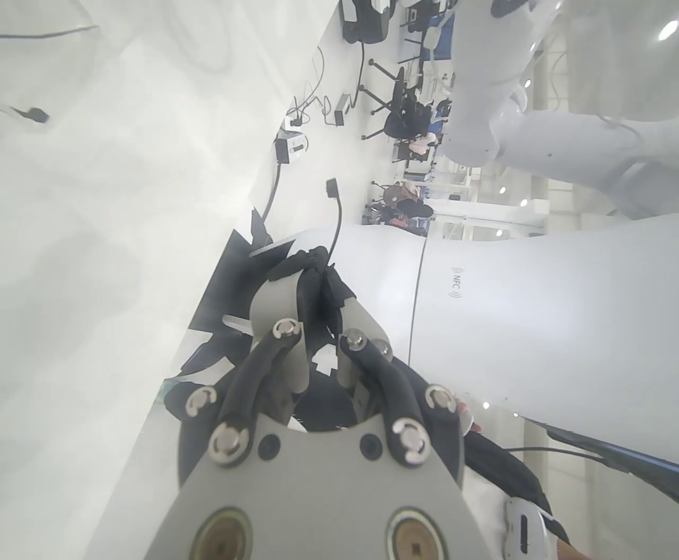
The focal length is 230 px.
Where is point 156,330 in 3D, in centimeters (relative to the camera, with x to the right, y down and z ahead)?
(-15.6, 4.8, 21.8)

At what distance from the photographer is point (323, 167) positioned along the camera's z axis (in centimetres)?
211.6

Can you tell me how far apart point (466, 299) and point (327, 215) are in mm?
2265

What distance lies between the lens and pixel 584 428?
22.7 cm

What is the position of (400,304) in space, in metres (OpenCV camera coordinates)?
(0.089, 0.032, 0.285)

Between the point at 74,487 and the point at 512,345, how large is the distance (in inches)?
15.76

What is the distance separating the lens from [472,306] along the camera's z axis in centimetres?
26.3

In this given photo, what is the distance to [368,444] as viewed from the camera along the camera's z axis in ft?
0.191

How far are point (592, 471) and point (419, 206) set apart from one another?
410.8 centimetres

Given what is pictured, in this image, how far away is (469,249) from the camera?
11.88 inches

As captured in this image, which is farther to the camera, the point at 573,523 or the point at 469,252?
the point at 573,523

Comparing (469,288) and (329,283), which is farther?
(469,288)

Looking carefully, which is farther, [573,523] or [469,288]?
[573,523]

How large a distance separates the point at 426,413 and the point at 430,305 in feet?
0.738

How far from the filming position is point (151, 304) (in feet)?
0.680

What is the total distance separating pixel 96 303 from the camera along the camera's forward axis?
16.9 centimetres

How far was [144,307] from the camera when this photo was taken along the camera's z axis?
202 mm

